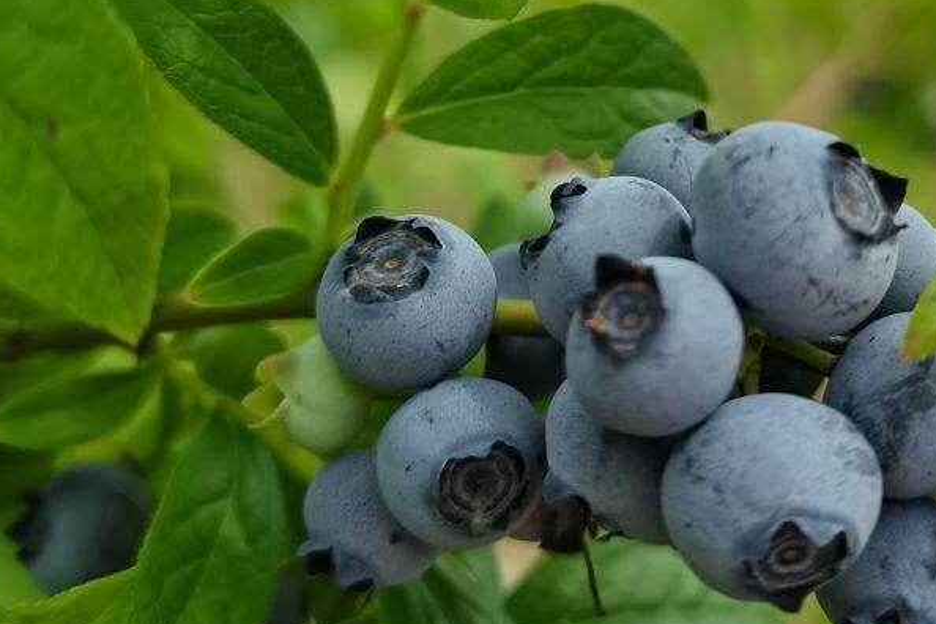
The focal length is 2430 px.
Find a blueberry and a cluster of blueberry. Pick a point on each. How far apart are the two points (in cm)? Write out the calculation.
Blueberry: at (771, 498), depth: about 16.3 cm
Cluster of blueberry: at (703, 424), depth: about 16.7 cm
Offset across the image: about 0.6 cm
Depth offset = 16.7 - 16.3 = 0.4 cm
Distance = sqrt(offset across the image^2 + depth offset^2) = sqrt(0.6^2 + 0.4^2) = 0.7 cm
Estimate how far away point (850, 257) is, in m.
0.17
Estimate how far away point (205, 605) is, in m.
0.19
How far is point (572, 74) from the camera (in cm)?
21.8
